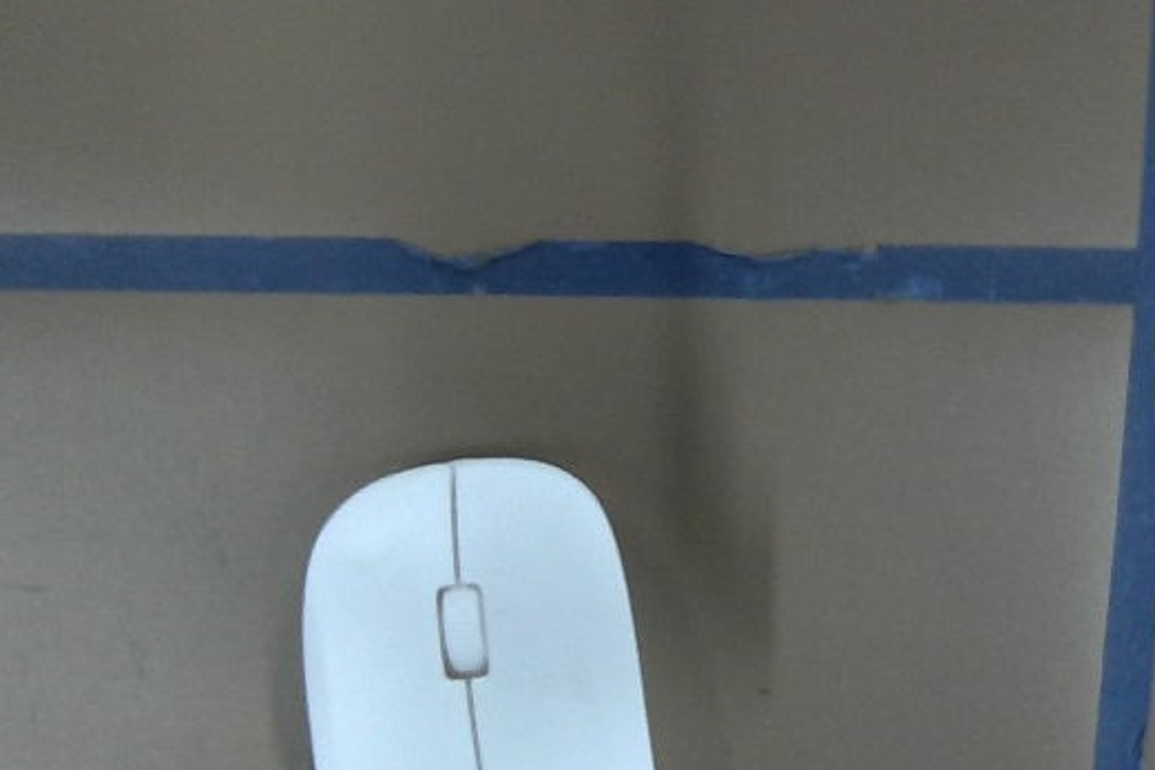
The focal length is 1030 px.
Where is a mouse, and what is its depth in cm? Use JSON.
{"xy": [492, 711], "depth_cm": 17.1}
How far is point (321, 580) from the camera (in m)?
0.174
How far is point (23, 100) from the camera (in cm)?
17.9
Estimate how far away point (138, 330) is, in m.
0.185
